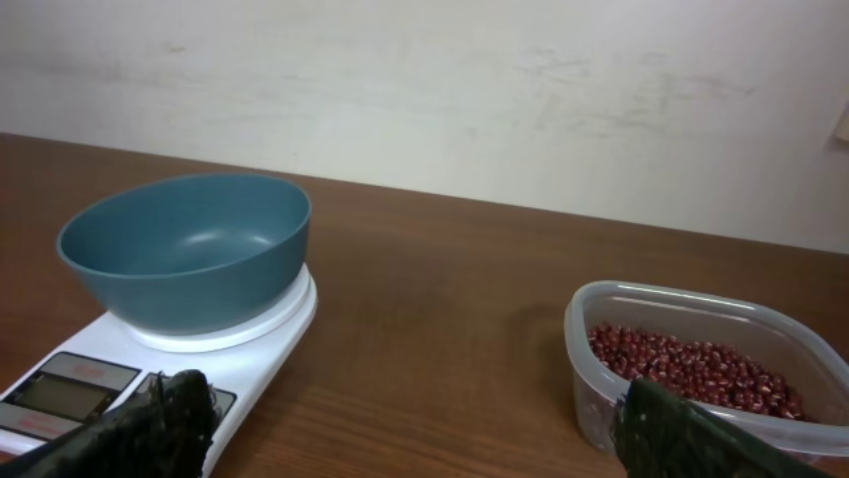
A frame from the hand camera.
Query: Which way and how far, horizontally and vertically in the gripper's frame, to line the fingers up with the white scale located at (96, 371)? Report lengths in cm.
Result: 22.1 cm to the left / 13.1 cm down
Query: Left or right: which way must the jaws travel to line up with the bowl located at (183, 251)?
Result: Left
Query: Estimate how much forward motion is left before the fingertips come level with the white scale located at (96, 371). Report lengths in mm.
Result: 152 mm
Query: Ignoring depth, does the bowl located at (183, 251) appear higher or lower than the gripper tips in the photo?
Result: Higher
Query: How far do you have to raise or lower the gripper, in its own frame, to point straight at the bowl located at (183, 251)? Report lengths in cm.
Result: 9.9 cm down
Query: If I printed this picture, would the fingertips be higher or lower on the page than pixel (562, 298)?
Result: Lower
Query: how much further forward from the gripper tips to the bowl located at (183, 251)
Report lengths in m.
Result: 0.270 m
